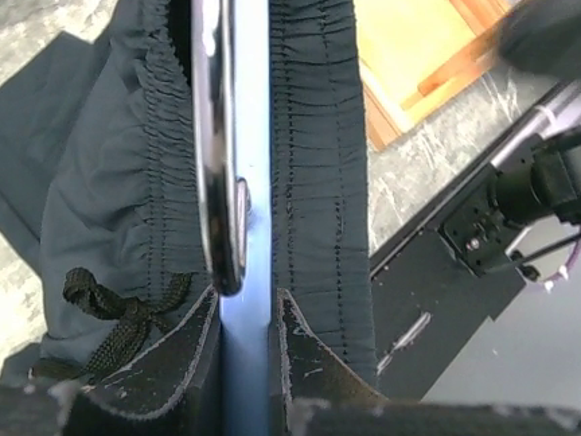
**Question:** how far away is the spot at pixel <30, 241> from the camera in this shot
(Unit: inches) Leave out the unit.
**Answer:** 16.0

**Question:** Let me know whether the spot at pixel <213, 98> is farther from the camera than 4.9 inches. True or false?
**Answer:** False.

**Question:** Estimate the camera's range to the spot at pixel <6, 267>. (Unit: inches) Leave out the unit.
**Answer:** 15.7

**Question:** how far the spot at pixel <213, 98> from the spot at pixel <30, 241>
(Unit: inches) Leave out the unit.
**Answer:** 15.0

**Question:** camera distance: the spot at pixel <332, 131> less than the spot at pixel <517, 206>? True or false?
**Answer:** True.

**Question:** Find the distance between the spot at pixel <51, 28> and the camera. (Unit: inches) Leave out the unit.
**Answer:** 18.1

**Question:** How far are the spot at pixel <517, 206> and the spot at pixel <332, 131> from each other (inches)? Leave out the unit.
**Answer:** 16.6

